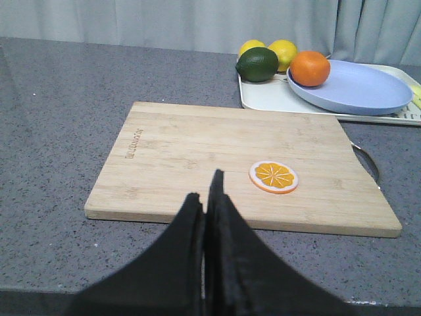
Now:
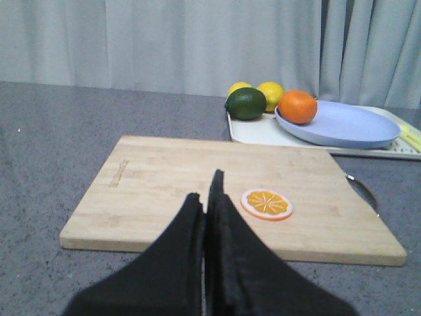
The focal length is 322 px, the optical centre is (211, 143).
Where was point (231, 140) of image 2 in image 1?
[242, 105]
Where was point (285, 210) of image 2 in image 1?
[290, 184]
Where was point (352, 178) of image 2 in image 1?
[359, 147]
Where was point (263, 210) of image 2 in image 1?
[270, 184]
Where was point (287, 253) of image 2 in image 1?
[291, 225]
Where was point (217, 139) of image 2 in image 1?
[227, 104]
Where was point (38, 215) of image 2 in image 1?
[62, 185]
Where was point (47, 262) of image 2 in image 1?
[75, 231]
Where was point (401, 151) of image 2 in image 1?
[411, 117]
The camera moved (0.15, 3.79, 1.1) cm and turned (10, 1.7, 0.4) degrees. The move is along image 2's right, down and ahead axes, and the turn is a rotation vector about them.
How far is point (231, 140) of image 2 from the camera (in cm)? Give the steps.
In image 1: (242, 105)
Lens distortion: small
Corrected for the turn = (242, 105) rotated by (-10, -1.7, -0.4) degrees = (232, 161)
Parallax in y = 161 - 140 = 21 px
Pixels from centre = 161 - 143 = 18 px
Depth = (focal length * move down - pixels from centre * move ahead) / parallax = (322 * 3.79 - 18 * 1.1) / 21 = (1220.38 - 19.8) / 21 = 1200.58 / 21 = 57.2 cm
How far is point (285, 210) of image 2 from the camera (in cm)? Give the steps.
In image 1: (290, 184)
Lens distortion: small
Corrected for the turn = (290, 184) rotated by (-10, -1.7, -0.4) degrees = (283, 242)
Parallax in y = 242 - 210 = 32 px
Pixels from centre = 242 - 143 = 99 px
Depth = (focal length * move down - pixels from centre * move ahead) / parallax = (322 * 3.79 - 99 * 1.1) / 32 = (1220.38 - 108.9) / 32 = 1111.48 / 32 = 34.7 cm
